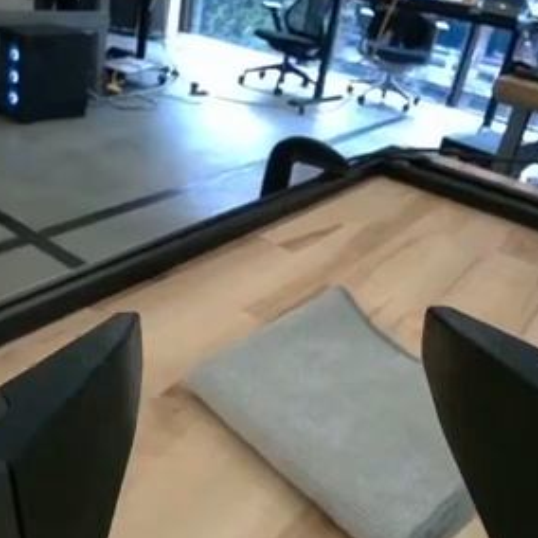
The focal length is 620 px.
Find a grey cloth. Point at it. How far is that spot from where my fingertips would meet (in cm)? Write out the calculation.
Where the fingertips would meet: at (280, 338), depth ≈ 11.0 cm
Grey cloth: at (317, 391), depth ≈ 36.2 cm
Forward = object depth - fingertip depth = 36.2 - 11.0 = 25.2 cm
Right of the fingertips ≈ 4.5 cm
Down from the fingertips ≈ 7.6 cm
Distance = √(forward² + right² + down²) = √(25.2² + 4.5² + 7.6²) = 26.7 cm
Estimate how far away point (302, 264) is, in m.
0.548
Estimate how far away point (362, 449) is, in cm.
32.6
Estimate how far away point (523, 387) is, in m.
0.076
